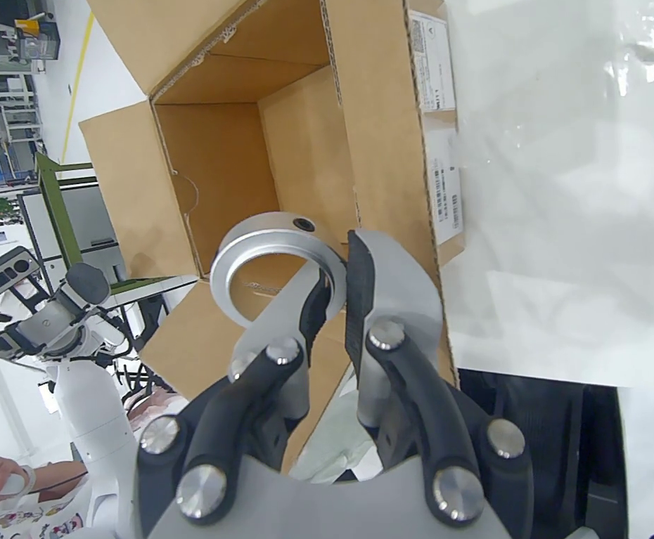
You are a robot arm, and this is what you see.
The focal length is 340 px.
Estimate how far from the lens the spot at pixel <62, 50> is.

Approx. 301.0 centimeters.

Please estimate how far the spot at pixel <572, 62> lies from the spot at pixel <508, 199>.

Approx. 11.9 centimeters.

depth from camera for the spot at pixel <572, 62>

Approx. 23.3 centimeters.

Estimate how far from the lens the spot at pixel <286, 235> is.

Approx. 11.7 centimeters.

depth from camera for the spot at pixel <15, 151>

Approx. 418.4 centimeters.

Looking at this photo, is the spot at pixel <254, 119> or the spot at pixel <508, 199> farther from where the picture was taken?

The spot at pixel <254, 119>.

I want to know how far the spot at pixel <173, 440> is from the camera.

Approx. 7.0 centimeters.

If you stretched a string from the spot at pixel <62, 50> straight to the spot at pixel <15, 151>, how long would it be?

Approx. 199.3 centimeters.

